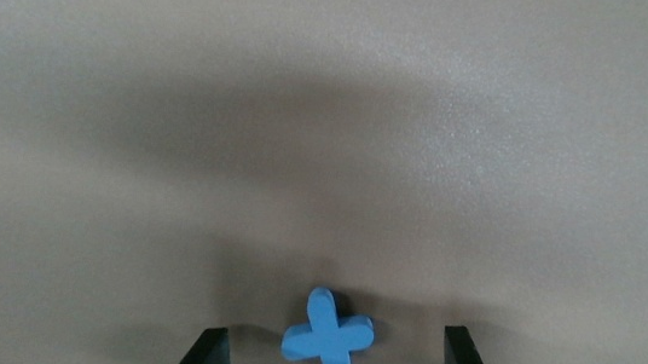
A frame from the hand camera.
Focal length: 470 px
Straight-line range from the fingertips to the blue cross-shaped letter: 1.9 cm.
